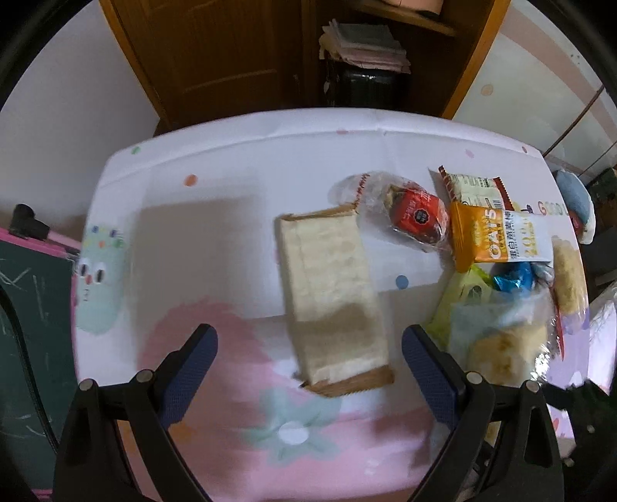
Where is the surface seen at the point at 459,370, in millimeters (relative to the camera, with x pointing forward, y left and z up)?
(68, -57, -41)

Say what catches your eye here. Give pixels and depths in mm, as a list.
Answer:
- long pale cake slice (331, 293): 158 mm
- red round snack (418, 220): 156 mm
- bench (216, 239): 169 mm

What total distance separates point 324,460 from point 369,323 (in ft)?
0.356

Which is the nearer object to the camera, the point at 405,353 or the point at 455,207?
the point at 405,353

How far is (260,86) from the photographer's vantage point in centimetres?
98.0

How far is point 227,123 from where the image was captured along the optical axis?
0.229 metres

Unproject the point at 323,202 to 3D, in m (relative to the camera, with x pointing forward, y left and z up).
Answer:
(0.176, -0.013, 0.045)

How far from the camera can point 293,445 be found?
13.0 centimetres

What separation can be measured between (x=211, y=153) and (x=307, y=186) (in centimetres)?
9.8

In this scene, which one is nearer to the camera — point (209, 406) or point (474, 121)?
point (209, 406)

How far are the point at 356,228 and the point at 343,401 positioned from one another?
0.401ft

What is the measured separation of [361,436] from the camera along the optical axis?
131 mm

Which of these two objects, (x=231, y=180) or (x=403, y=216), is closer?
(x=403, y=216)

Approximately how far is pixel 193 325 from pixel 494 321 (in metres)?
0.213

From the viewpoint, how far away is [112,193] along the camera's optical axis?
0.606ft

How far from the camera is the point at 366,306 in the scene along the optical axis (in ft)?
0.511

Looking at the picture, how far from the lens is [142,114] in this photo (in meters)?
0.846

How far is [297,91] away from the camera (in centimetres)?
104.8
